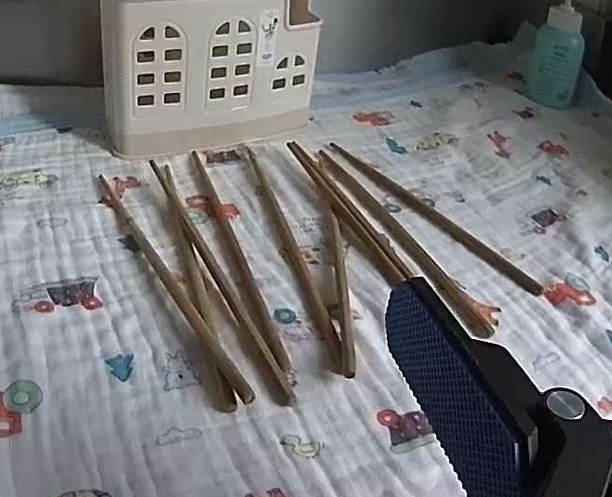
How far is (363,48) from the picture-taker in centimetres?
67.3

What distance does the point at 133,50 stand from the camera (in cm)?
40.4

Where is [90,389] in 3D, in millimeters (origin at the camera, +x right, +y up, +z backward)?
(-108, -78, -282)

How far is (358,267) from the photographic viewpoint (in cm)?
39.0

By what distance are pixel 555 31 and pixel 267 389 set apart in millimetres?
569

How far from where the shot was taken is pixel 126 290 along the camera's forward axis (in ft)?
1.125

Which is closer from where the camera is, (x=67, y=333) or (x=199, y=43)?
(x=67, y=333)

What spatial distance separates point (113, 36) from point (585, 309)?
408 mm

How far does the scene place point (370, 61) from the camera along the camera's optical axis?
0.691 metres

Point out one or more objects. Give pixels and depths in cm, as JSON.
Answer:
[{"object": "cream slotted utensil holder", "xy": [208, 77], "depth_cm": 45.0}, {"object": "patterned cloth", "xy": [58, 451], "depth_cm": 24.8}]

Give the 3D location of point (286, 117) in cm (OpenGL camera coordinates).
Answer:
(-1.7, 12.1, -52.2)

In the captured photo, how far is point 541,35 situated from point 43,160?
59.2cm

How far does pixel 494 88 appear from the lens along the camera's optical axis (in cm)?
69.5

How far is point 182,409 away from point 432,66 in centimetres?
57.9

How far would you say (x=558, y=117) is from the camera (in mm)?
645

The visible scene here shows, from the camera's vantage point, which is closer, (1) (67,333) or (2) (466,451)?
(2) (466,451)

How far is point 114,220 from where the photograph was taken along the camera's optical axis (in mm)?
392

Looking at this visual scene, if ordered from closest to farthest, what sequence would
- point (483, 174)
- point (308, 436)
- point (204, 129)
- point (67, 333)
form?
point (308, 436)
point (67, 333)
point (204, 129)
point (483, 174)
